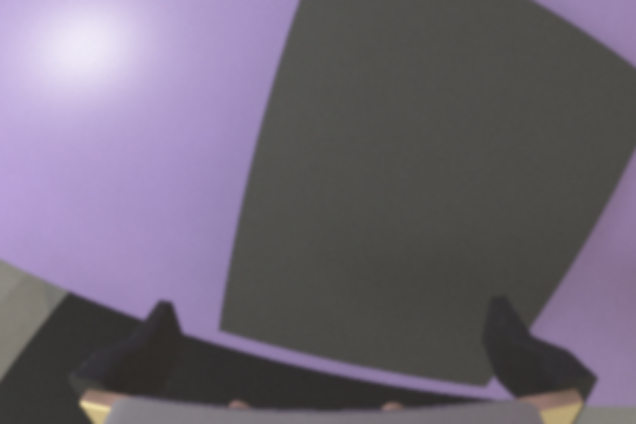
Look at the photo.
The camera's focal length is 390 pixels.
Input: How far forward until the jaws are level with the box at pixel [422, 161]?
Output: Around 0.070 meters forward.
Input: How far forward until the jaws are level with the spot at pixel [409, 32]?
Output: Around 0.069 meters forward.
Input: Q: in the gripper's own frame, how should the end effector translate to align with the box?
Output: The offset is 0.040 meters right and 0.035 meters up.
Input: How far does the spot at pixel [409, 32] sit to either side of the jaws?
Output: Something like 0.033 meters right.
